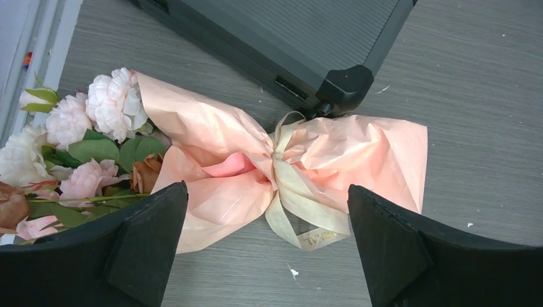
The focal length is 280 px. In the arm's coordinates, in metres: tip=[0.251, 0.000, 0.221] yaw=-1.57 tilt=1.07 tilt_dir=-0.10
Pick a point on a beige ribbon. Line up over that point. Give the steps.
Beige ribbon: pixel (294, 197)
Going straight down, the gripper lands at: (243, 195)
Offset right in the image ≈ 0.055 m
Offset up in the image ≈ -0.001 m
Image right, in the arm's axes = (cos(yaw), sin(yaw)) = (cos(-1.57), sin(-1.57)) = (0.001, -1.000)
Image up, in the arm's axes = (-sin(yaw), cos(yaw)) = (1.000, 0.001)
Move = offset right * image right + offset up * image up = 0.055 * (0.001, -1.000) + (-0.001) * (1.000, 0.001) = (-0.001, -0.055) m
New position = tip + move = (0.251, 0.000) + (-0.001, -0.055) = (0.250, -0.055) m
Length of the move = sqrt((-0.001)^2 + (-0.055)^2) = 0.055 m
Already lined up (within 0.02 m)? 0.055 >= 0.02, so no
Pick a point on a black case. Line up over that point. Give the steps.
Black case: pixel (310, 46)
Going straight down, the gripper lands at: (243, 195)
Offset right in the image ≈ 0.065 m
Offset up in the image ≈ 0.156 m
Image right, in the arm's axes = (cos(yaw), sin(yaw)) = (cos(-1.57), sin(-1.57)) = (0.001, -1.000)
Image up, in the arm's axes = (-sin(yaw), cos(yaw)) = (1.000, 0.001)
Move = offset right * image right + offset up * image up = 0.065 * (0.001, -1.000) + 0.156 * (1.000, 0.001) = (0.156, -0.065) m
New position = tip + move = (0.251, 0.000) + (0.156, -0.065) = (0.407, -0.065) m
Length of the move = sqrt(0.156^2 + (-0.065)^2) = 0.169 m
Already lined up (within 0.02 m)? 0.169 >= 0.02, so no
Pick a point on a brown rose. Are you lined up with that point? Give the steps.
Brown rose: pixel (146, 169)
Going straight down, the gripper lands at: (243, 195)
Offset right in the image ≈ -0.090 m
Offset up in the image ≈ 0.023 m
Image right, in the arm's axes = (cos(yaw), sin(yaw)) = (cos(-1.57), sin(-1.57)) = (0.001, -1.000)
Image up, in the arm's axes = (-sin(yaw), cos(yaw)) = (1.000, 0.001)
Move = offset right * image right + offset up * image up = -0.090 * (0.001, -1.000) + 0.023 * (1.000, 0.001) = (0.023, 0.090) m
New position = tip + move = (0.251, 0.000) + (0.023, 0.090) = (0.274, 0.090) m
Length of the move = sqrt(0.023^2 + 0.090^2) = 0.093 m
Lined up (within 0.02 m)? 0.093 >= 0.02, so no
